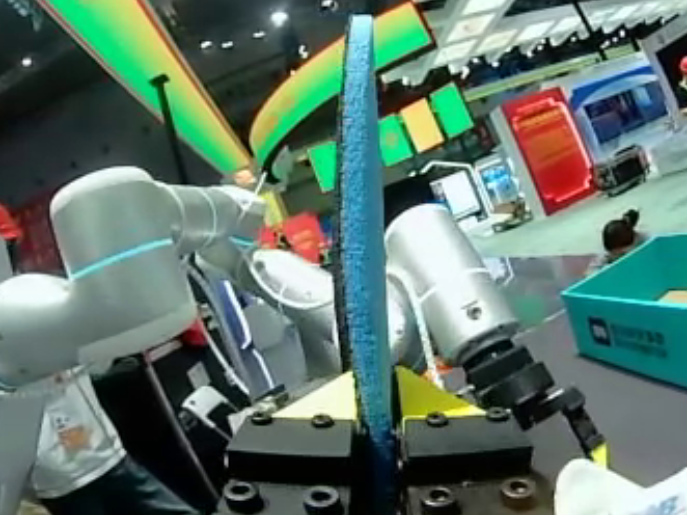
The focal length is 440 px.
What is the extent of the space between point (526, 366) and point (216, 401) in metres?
2.135

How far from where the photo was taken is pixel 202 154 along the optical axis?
7.786 meters

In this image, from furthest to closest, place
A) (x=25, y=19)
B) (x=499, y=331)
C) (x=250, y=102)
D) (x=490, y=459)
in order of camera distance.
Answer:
1. (x=250, y=102)
2. (x=25, y=19)
3. (x=499, y=331)
4. (x=490, y=459)

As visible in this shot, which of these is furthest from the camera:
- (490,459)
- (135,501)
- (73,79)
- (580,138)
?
(580,138)

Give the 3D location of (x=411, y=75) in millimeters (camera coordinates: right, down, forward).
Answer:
(1305, -3505, 7937)

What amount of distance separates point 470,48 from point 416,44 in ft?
4.175

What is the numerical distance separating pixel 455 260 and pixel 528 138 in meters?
7.732

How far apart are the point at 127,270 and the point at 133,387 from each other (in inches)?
73.87

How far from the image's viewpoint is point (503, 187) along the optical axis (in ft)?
25.311

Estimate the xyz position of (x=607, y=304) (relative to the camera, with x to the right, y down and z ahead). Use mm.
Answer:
(432, 87, 632)

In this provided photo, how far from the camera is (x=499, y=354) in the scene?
0.437 metres

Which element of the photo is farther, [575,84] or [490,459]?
[575,84]

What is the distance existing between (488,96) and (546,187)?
7.705ft

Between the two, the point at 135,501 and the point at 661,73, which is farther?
the point at 661,73

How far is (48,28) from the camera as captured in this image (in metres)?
4.582

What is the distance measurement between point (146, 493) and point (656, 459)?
4.809ft

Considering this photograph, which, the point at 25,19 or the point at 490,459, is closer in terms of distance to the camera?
the point at 490,459

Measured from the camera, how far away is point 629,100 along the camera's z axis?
21.842 ft

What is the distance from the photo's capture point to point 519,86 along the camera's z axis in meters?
8.053

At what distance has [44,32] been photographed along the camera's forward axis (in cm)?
461.5

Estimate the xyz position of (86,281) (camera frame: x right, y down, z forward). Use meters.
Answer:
(-0.252, 0.029, 0.379)

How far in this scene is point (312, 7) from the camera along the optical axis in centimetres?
660.4

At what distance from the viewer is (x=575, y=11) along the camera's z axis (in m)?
7.305
